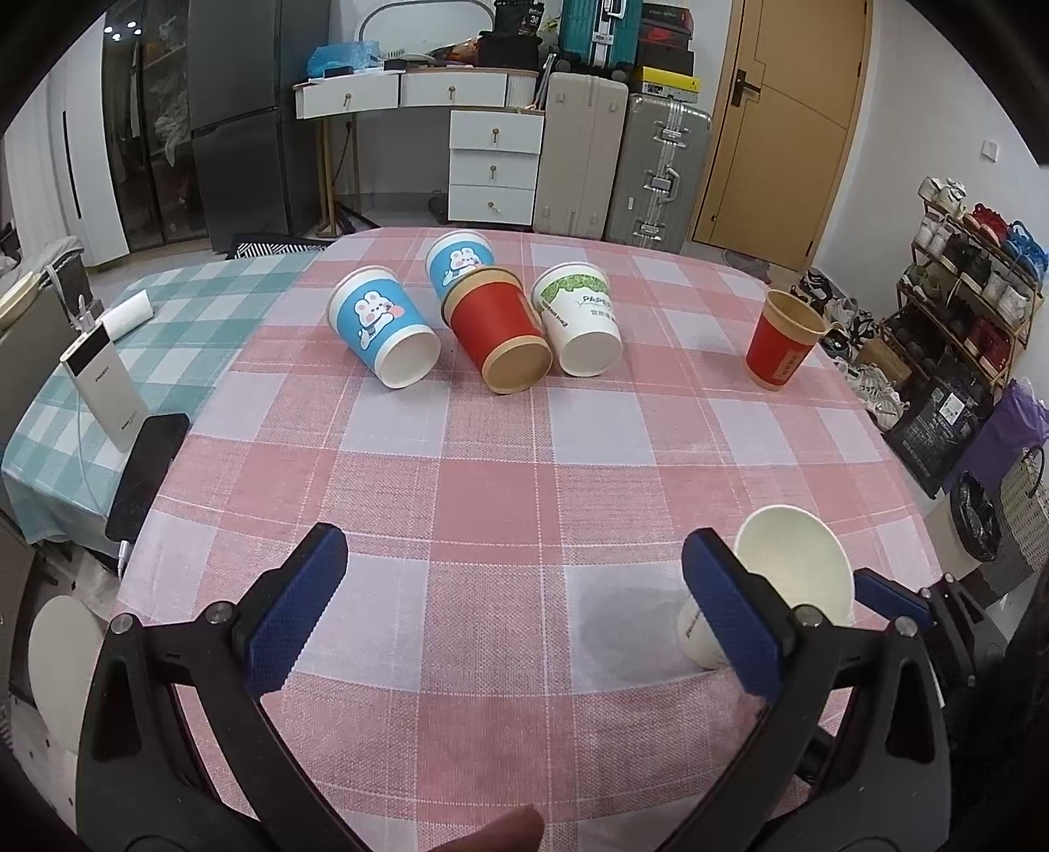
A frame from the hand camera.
<question>Do you know how wide the red cup at (x=486, y=309) is?
[A] 28 mm [B] 60 mm</question>
<answer>B</answer>
<question>Let me know the length of the red cup at (x=486, y=309).
[A] 210 mm [B] 425 mm [C] 103 mm</question>
<answer>C</answer>
